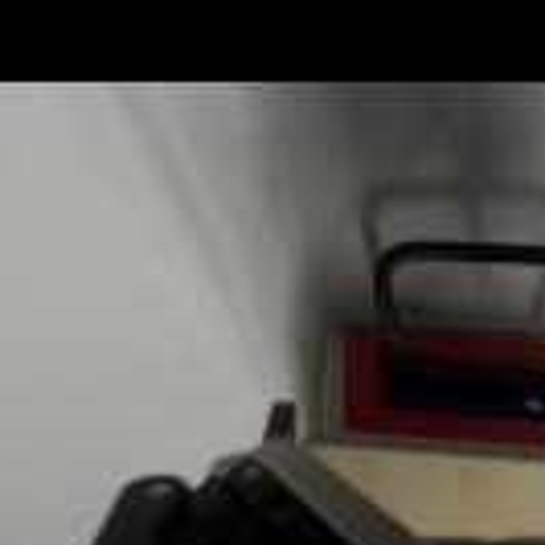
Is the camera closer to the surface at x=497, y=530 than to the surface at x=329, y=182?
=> yes
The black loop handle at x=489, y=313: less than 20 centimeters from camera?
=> no
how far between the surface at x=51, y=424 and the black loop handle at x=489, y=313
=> roughly 28.4 centimeters
